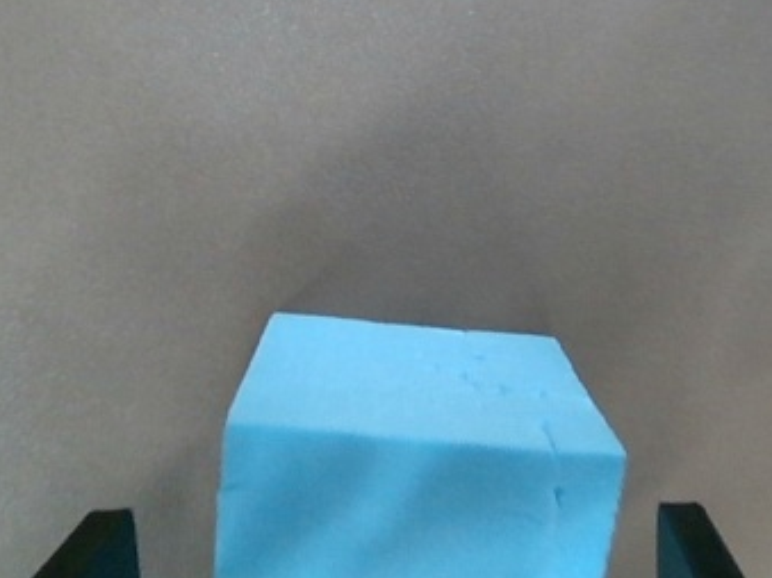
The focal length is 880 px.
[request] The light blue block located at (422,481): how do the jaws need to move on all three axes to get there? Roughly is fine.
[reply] 6 mm right; 23 mm up; 32 mm back
